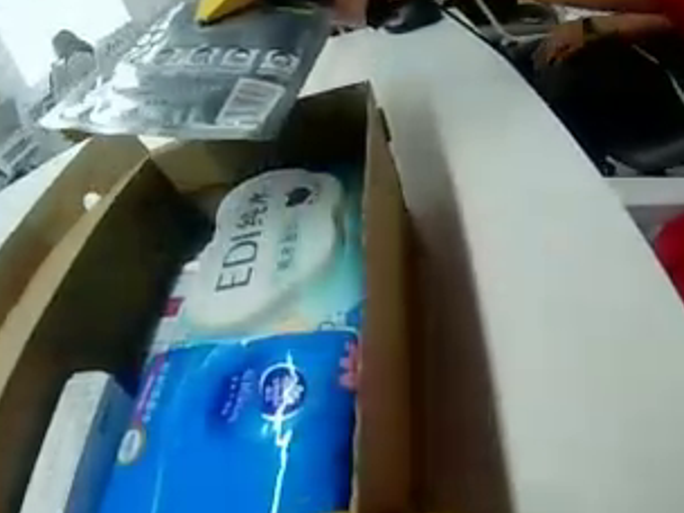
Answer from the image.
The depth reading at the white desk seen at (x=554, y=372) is 19 centimetres.
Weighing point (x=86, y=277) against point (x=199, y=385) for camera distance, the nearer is point (x=199, y=385).
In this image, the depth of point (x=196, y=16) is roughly 25 centimetres.
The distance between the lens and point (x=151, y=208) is 28 centimetres.
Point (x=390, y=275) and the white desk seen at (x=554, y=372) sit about 9 centimetres from each other.
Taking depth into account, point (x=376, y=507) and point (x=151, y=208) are 24 centimetres apart.
